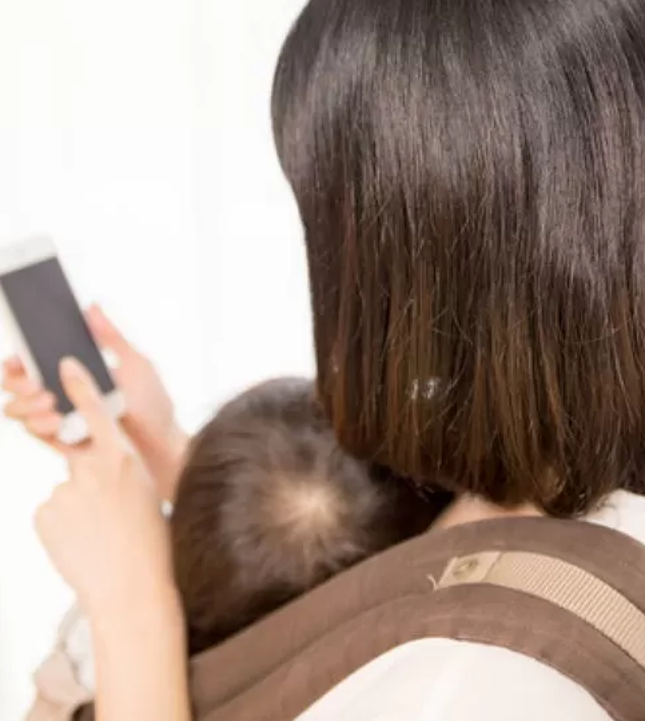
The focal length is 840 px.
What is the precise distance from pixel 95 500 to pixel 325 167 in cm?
31

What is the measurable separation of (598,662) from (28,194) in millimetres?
732

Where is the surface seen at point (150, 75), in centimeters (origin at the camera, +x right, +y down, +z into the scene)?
(-19, -32, 95)

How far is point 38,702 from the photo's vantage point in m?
0.63

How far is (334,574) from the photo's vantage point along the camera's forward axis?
22.7 inches

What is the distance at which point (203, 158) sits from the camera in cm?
101

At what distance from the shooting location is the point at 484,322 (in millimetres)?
453

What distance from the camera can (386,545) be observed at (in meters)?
0.60

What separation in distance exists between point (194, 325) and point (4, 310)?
41 centimetres

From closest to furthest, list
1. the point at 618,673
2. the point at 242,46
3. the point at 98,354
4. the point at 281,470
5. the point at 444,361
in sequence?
the point at 618,673
the point at 444,361
the point at 281,470
the point at 98,354
the point at 242,46

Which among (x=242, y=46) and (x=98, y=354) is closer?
(x=98, y=354)

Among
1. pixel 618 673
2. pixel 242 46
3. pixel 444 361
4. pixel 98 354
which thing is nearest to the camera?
pixel 618 673

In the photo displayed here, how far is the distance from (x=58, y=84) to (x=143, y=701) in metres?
0.63

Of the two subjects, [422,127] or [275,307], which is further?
[275,307]

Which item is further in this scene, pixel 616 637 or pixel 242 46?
pixel 242 46

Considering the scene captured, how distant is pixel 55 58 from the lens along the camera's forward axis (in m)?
0.88

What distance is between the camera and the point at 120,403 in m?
0.73

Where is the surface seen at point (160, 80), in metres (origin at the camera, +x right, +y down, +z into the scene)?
(-0.18, -0.31, 0.96)

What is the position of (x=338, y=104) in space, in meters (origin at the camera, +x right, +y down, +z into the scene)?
(0.01, -0.14, 0.45)

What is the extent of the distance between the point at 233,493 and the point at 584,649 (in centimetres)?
28

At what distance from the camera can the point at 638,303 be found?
1.45ft

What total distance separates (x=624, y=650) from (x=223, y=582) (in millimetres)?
288

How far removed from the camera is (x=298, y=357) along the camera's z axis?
3.60 ft
